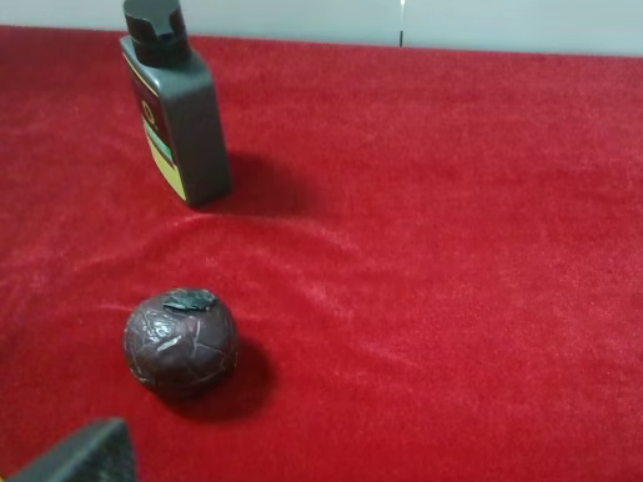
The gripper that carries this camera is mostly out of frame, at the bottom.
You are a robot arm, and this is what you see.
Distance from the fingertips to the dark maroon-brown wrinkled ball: 11 inches.
